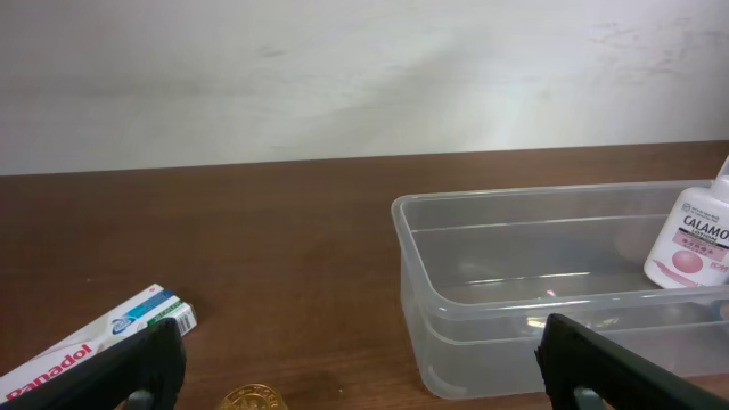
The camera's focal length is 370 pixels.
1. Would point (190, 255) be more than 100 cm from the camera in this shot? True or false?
false
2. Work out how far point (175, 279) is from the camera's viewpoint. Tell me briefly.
That's 36.4 cm.
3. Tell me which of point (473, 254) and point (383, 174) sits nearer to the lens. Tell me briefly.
point (473, 254)
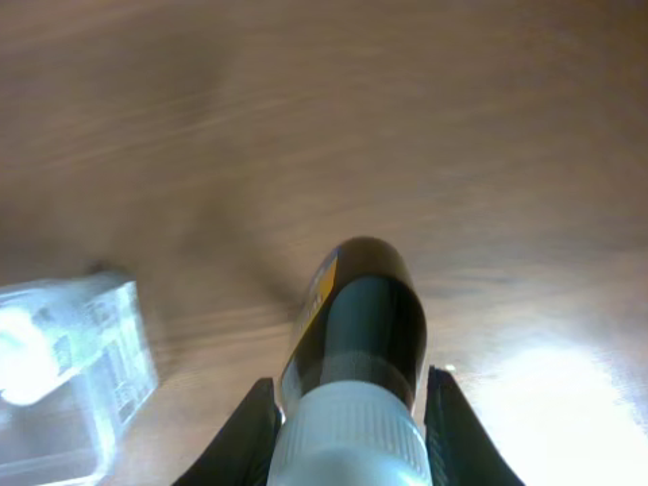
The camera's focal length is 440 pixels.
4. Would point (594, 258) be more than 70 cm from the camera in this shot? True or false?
false
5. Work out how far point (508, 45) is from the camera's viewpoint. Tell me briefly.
That's 32.5 cm.
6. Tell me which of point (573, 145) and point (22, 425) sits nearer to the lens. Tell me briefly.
point (573, 145)
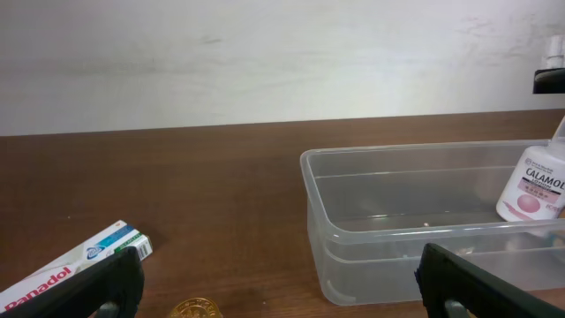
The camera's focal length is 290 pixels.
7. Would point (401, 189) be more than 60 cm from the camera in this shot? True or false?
false
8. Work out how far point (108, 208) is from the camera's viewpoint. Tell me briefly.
That's 38.0 cm.
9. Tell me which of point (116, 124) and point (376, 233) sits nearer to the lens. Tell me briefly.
point (376, 233)
